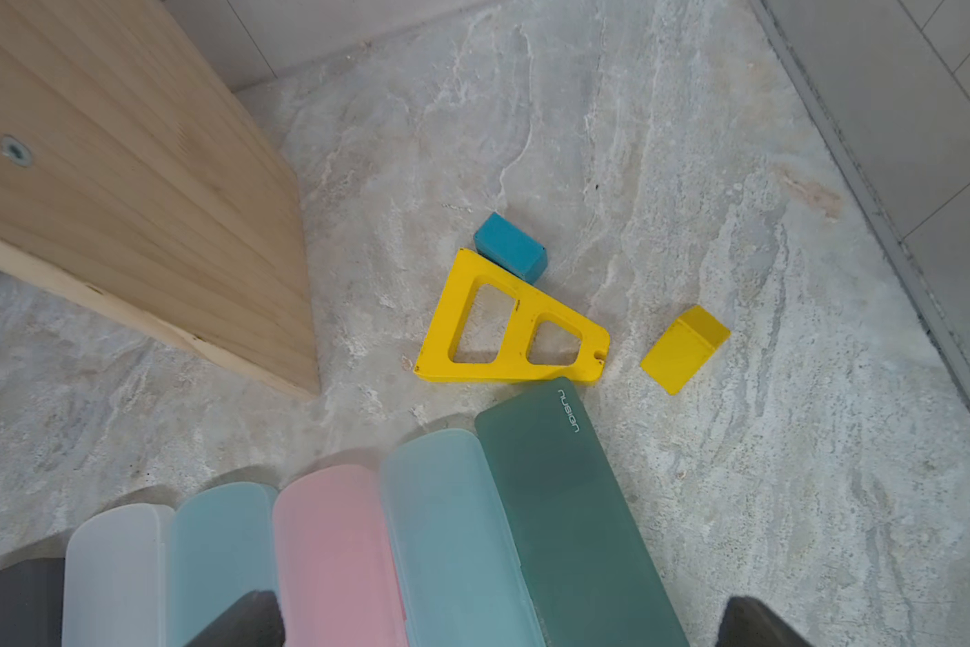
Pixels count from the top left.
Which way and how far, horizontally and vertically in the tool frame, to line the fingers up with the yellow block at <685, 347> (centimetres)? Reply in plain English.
To line the gripper up with the yellow block at <685, 347> in its own frame, it should move 11.8 centimeters right and 4.6 centimeters down.

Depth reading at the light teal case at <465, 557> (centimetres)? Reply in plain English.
From the viewpoint of this photo, the light teal case at <465, 557> is 28.8 centimeters away.

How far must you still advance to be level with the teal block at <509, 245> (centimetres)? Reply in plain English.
The remaining forward travel before the fingers are even with the teal block at <509, 245> is 26.7 centimeters.

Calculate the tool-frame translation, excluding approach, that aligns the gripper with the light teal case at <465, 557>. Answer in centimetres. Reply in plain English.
The sideways and vertical offset from the gripper's axis to the light teal case at <465, 557> is 2.3 centimeters left and 14.9 centimeters down.

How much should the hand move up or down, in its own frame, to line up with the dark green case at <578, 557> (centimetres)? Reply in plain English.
The up/down offset of the dark green case at <578, 557> from the tool axis, in gripper coordinates, is 13.8 centimeters down.

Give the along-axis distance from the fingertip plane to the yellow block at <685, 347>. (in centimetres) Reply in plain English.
The along-axis distance from the fingertips to the yellow block at <685, 347> works out to 20.7 centimeters.

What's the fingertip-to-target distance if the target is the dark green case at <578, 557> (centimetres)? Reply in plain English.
The gap from the gripper tips to the dark green case at <578, 557> is around 19.6 centimeters.

